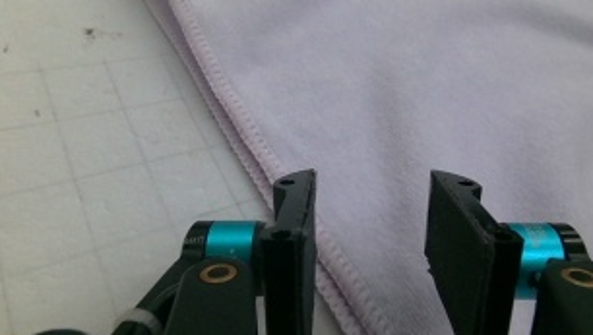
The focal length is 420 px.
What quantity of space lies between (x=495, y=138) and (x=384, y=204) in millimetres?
69

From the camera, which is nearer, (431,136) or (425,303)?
(425,303)

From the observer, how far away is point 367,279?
0.370 feet

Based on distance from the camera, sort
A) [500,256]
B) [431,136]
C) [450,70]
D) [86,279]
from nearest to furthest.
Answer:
[500,256], [86,279], [431,136], [450,70]

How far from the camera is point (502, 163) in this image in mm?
161

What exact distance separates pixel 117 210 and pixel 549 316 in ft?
0.35

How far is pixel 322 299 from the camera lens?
0.380 ft

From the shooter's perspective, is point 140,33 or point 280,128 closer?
point 280,128

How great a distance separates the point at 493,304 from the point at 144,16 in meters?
0.17

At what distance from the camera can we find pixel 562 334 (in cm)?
5.8

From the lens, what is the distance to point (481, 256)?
0.07 metres

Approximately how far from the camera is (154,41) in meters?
0.17

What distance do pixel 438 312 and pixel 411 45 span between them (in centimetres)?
12.5

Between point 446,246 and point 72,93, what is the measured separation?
0.413 ft

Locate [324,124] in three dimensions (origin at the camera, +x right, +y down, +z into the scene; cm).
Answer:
(1.0, -1.5, 14.8)

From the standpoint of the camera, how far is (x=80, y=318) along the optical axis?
0.10m

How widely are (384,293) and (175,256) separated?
0.06 m

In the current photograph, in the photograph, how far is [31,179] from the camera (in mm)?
122

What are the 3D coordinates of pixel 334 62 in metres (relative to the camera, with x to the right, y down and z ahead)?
(0.016, -0.043, 0.173)

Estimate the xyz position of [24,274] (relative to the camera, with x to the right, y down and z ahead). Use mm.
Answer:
(-65, 26, 105)

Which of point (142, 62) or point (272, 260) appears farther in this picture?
point (142, 62)

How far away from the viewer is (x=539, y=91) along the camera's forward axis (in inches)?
7.53

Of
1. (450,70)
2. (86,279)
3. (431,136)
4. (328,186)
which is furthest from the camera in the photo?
(450,70)
